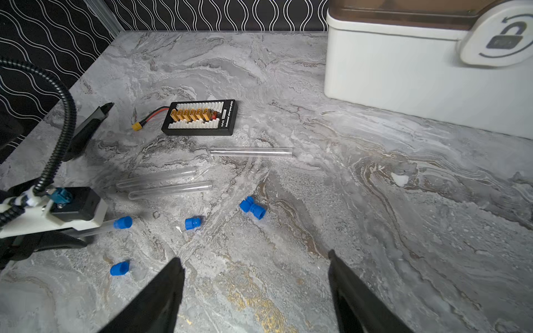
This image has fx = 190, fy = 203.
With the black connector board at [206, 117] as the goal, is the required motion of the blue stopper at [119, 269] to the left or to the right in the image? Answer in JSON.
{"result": "right"}

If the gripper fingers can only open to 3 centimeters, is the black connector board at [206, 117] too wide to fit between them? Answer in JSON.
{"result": true}

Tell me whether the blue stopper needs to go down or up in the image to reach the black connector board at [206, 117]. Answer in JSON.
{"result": "up"}

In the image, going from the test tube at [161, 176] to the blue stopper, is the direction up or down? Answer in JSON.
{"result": "down"}

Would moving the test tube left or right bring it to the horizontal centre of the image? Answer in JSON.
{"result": "right"}

